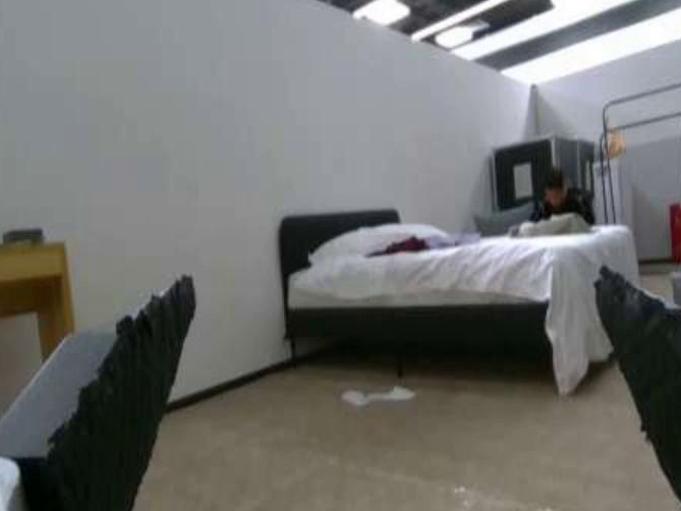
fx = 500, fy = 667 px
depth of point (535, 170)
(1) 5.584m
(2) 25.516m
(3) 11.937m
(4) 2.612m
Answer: 1
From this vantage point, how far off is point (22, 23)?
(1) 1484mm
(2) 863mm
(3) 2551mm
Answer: 3
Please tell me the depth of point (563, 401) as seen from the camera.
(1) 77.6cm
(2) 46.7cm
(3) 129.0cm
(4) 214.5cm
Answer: 4
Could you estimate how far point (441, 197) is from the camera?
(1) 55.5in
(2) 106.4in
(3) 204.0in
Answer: 3
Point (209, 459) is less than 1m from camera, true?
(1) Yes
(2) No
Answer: 2
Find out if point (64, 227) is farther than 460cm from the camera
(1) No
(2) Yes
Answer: 1
